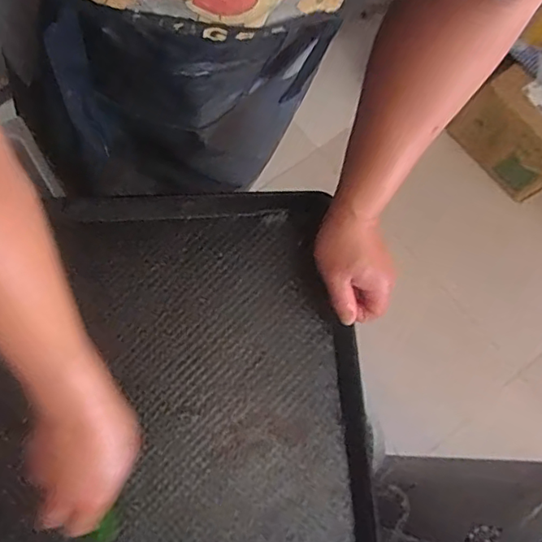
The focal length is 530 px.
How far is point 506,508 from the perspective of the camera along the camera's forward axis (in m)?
0.620

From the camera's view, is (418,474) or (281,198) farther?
(418,474)

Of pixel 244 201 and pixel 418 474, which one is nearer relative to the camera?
pixel 244 201

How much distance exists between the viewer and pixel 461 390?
1.688 m

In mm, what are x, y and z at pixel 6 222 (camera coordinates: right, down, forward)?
(-184, -33, 337)

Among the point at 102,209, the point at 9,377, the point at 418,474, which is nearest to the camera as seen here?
the point at 9,377

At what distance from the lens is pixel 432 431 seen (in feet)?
5.466

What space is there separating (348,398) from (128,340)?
0.243m

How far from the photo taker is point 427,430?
65.47 inches

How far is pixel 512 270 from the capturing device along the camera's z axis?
5.950 feet

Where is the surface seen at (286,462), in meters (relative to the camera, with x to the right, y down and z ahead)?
(0.010, 0.202, 0.561)

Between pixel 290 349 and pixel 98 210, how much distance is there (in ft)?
0.886

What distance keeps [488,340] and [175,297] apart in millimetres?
1370

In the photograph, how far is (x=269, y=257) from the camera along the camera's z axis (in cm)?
62.1

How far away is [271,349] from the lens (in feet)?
1.953

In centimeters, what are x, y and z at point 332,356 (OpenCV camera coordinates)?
(5.9, 9.4, 59.7)

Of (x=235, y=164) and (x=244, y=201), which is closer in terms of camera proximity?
(x=244, y=201)

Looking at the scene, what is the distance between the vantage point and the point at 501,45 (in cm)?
48.3

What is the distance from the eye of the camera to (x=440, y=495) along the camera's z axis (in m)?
0.734

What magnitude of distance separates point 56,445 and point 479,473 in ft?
1.814

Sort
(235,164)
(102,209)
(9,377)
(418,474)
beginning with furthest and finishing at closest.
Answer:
(418,474) → (235,164) → (102,209) → (9,377)

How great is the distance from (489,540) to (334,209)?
0.370 meters

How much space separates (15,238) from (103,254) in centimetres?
24.2
